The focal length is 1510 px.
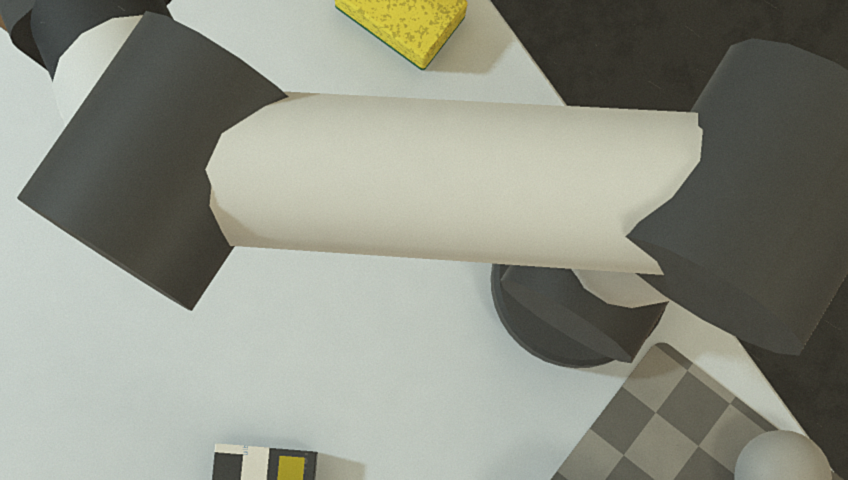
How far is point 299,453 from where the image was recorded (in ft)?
3.549

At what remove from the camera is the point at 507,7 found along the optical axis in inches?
71.32

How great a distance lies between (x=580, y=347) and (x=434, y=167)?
44.5cm

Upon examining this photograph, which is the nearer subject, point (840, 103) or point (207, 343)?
point (840, 103)

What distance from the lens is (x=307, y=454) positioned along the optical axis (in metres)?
1.082

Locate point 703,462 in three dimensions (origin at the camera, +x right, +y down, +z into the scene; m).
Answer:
(0.207, 0.165, 1.116)

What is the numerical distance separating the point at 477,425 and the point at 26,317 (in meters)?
0.344

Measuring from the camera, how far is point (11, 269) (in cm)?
112.2

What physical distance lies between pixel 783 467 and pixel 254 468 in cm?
37.4

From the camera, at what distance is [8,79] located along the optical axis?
1144mm

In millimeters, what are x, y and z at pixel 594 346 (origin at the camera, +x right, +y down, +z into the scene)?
(113, 70, 996)

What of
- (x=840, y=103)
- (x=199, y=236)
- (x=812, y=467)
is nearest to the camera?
(x=840, y=103)

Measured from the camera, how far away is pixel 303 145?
2.247 ft

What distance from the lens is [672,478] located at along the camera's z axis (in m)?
1.114

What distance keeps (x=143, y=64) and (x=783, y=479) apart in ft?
1.888

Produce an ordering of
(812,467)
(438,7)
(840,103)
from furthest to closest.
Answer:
(438,7), (812,467), (840,103)

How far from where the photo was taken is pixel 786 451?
105.7 centimetres

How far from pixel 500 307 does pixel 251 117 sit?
439 millimetres

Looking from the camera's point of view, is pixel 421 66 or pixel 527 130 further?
pixel 421 66

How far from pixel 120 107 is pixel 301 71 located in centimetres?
46.9

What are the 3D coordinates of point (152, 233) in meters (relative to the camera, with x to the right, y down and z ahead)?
(-0.123, -0.003, 0.682)

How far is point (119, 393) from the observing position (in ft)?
3.646

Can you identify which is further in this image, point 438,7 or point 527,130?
point 438,7
